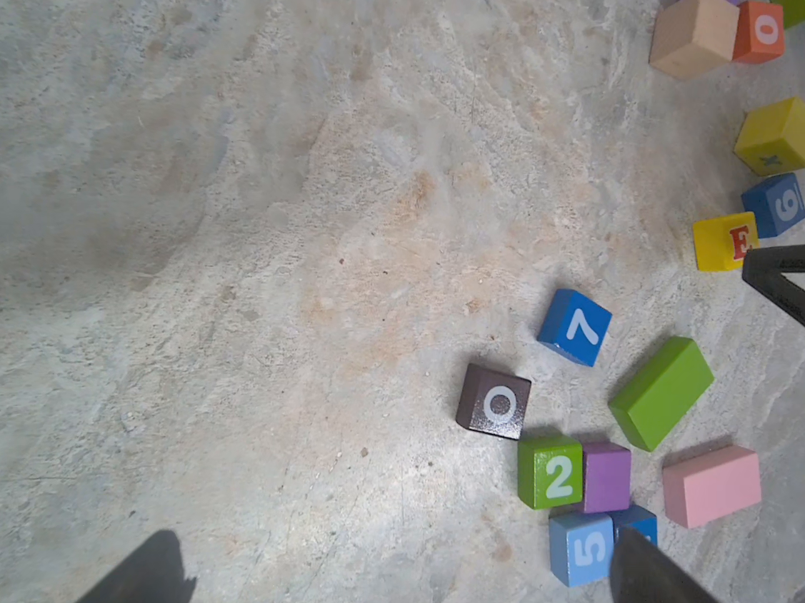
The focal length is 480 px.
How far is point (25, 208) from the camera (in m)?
0.18
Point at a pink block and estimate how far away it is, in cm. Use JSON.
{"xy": [713, 484], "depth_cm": 27.7}
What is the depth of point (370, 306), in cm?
22.7
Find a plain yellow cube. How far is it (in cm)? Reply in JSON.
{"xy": [784, 130], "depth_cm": 27.7}
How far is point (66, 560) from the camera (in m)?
0.19
